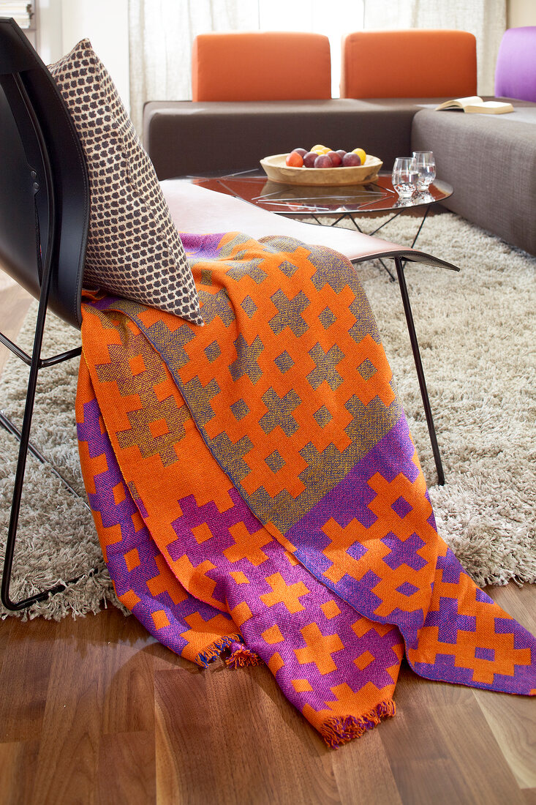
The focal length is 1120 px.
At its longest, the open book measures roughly 0.3m.
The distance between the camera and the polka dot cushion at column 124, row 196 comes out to 1.9m.
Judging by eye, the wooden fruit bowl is 3.1m from the camera.
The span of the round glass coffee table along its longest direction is 0.7m.
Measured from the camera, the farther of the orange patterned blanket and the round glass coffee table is the round glass coffee table.
